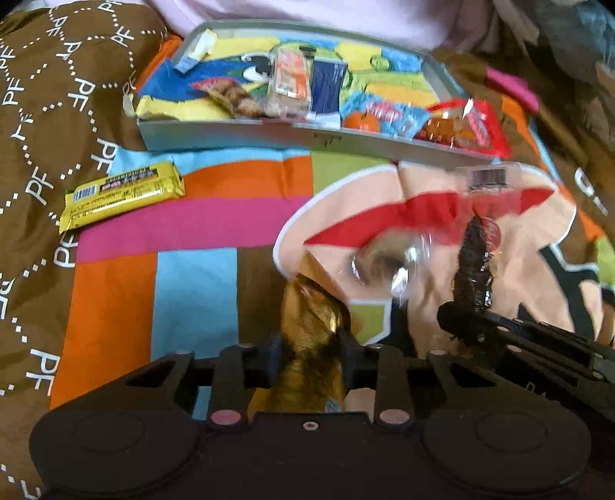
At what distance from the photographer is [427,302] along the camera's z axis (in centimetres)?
21.1

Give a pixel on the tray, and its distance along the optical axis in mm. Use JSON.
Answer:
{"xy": [307, 140], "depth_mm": 224}

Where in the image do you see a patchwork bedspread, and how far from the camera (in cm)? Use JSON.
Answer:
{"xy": [200, 230], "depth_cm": 20.2}

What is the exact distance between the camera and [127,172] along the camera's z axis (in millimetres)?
198

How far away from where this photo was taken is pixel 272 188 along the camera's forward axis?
227 millimetres

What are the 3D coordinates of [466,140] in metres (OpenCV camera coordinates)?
(0.162, -0.130, 0.248)

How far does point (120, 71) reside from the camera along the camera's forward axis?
0.196 m

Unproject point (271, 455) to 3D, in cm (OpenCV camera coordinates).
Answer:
(-0.8, 3.8, 4.9)

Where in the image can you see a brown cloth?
(46, 96)

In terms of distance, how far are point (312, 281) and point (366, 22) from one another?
440mm

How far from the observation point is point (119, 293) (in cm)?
16.9

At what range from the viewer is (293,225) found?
229 millimetres

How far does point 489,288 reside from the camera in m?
0.149

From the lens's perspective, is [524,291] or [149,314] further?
[524,291]

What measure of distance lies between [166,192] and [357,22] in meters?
0.396

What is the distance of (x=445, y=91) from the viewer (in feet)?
1.016

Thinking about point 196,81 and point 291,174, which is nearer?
point 291,174

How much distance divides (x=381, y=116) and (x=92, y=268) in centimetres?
28.2

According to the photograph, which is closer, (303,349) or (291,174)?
(303,349)

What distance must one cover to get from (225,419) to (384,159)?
250mm
